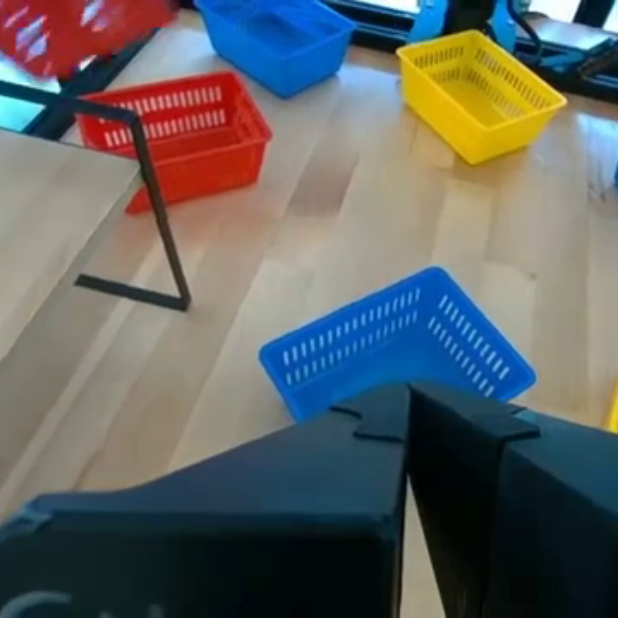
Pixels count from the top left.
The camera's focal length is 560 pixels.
**30 centimetres wide hole, the yellow basket near column 484, row 102 pass or not
(yes/no)**
Yes.

**Give me the range from the camera to the yellow basket near column 484, row 102.**
About 64.1 centimetres.

